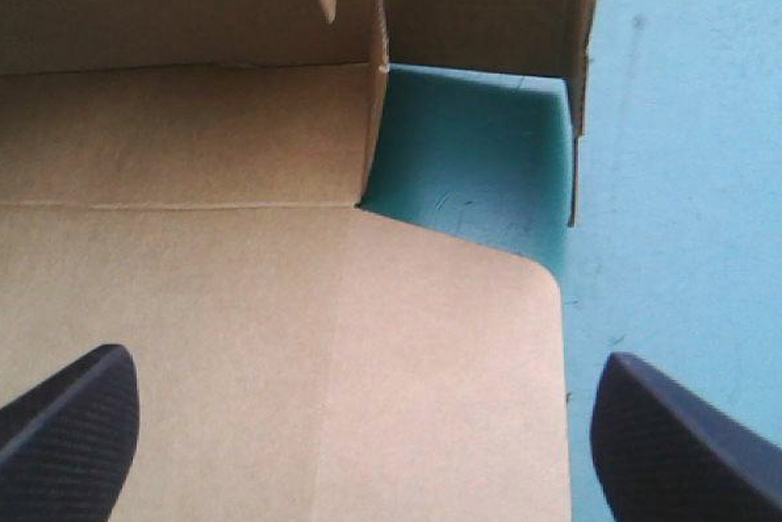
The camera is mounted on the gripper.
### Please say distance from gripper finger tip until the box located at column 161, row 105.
Around 29.9 cm to the box located at column 161, row 105.

